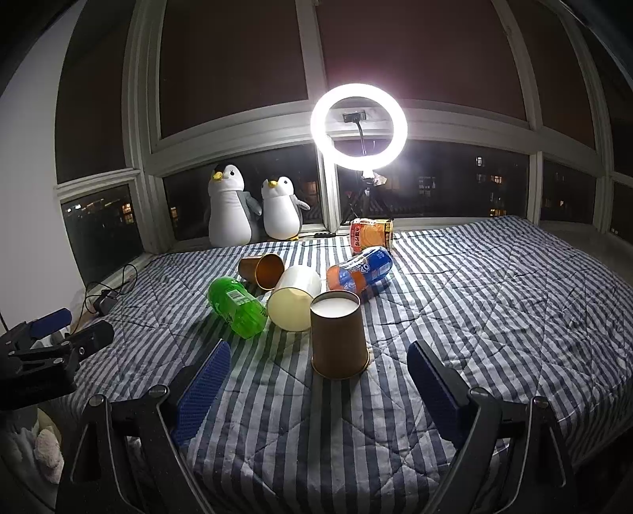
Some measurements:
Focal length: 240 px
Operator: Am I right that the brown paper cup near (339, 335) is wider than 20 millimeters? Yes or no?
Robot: Yes
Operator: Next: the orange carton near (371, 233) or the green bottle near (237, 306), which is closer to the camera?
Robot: The green bottle
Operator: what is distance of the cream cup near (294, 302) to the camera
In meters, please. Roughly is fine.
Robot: About 0.34 meters
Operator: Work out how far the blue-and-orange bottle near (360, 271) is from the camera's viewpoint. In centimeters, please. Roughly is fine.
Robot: About 41 centimeters
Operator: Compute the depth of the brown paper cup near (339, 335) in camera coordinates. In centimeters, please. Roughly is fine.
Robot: About 25 centimeters
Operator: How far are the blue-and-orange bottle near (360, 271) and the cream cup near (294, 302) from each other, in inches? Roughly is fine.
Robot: About 5 inches
